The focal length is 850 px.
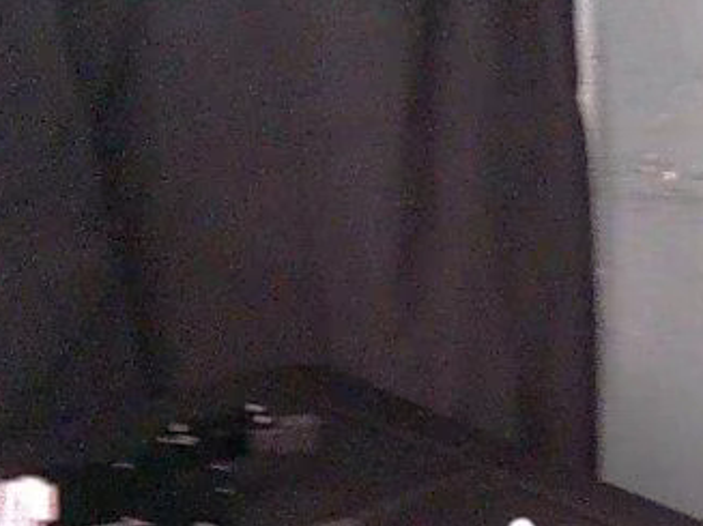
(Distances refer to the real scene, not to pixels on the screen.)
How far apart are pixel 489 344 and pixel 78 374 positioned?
0.432m

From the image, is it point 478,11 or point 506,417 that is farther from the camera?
point 506,417

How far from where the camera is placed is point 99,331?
33.02 inches

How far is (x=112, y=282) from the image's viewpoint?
835mm

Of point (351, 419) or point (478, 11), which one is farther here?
point (478, 11)

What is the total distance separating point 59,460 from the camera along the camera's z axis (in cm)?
75.7

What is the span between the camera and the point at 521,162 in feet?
2.981

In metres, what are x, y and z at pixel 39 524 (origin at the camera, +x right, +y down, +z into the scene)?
(-0.130, 0.111, 0.366)

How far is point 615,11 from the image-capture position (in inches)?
34.29

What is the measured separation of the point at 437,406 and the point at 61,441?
1.311ft

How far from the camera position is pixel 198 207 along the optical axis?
0.855 meters

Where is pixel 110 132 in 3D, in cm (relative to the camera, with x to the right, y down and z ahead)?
(-21.1, -11.5, 80.7)

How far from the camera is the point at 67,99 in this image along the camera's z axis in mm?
785

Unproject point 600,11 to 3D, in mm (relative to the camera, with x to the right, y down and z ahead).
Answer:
(261, -262, 886)

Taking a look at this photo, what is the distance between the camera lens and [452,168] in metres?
0.912

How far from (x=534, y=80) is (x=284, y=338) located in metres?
0.378

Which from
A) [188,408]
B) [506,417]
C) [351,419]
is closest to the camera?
[351,419]

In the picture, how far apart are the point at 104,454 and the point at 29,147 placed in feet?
0.892

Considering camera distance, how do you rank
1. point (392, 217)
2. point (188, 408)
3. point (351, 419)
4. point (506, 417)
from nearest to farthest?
point (351, 419)
point (188, 408)
point (392, 217)
point (506, 417)

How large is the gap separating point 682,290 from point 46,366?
0.631m

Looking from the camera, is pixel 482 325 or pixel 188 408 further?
pixel 482 325

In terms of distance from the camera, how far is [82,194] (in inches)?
31.73

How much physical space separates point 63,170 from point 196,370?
23.4 cm
